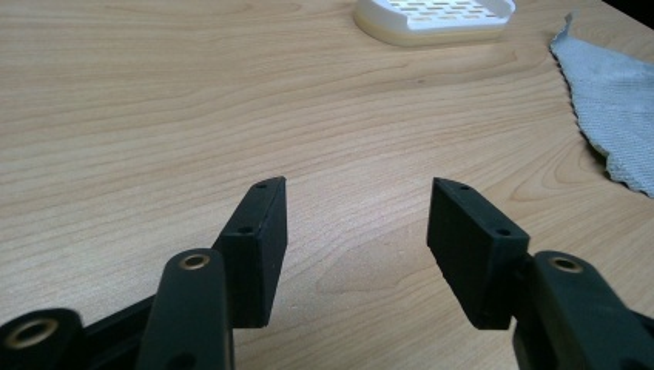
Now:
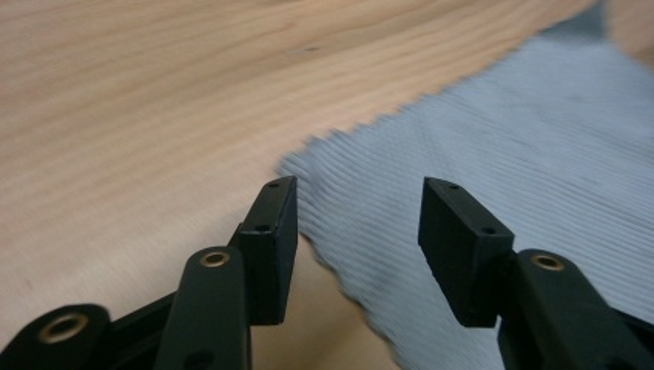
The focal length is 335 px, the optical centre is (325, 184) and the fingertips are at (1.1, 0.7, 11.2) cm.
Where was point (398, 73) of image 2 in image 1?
[480, 104]
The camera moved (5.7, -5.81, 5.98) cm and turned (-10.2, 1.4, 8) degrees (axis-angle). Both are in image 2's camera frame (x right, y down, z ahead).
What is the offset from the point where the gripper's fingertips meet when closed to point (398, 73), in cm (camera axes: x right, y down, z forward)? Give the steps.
Match in image 1: (480, 104)
Lens distortion: small
Without the rotation = (480, 104) rotated by (10.2, -1.4, -8) degrees = (463, 17)
Disparity in x = 463 - 398 = 65 px
Pixels from centre = 463 - 325 = 138 px
Depth = (focal length * move right - pixels from centre * move ahead) / disparity = (335 * 5.7 - 138 * 5.98) / 65 = (1909.5 - 825.24) / 65 = 1084.26 / 65 = 16.7 cm
Right of the camera = (x - centre x) * depth / focal length = (398 - 325) * 16.7 / 335 = 3.6 cm
Down from the camera = (y - centre y) * depth / focal length = (73 - 184) * 16.7 / 335 = -5.5 cm
From the fingertips = (right, down, depth) - fingertips = (3.6, -5.5, 16.7) - (1.1, 0.7, 11.2) = (2.5, -6.2, 5.5) cm
Between the fingers? no
